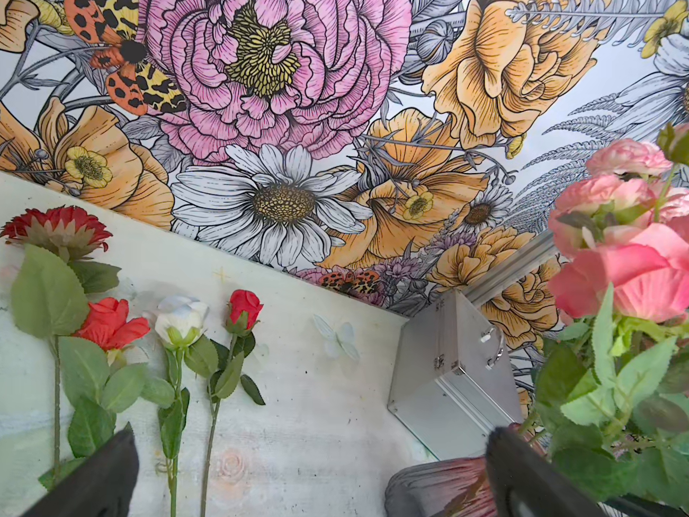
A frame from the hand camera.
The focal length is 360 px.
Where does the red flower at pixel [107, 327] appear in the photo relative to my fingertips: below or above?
above
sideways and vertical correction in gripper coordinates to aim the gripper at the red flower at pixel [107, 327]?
left: 0.221 m, then down: 0.150 m
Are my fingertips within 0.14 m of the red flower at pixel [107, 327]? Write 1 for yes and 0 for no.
0
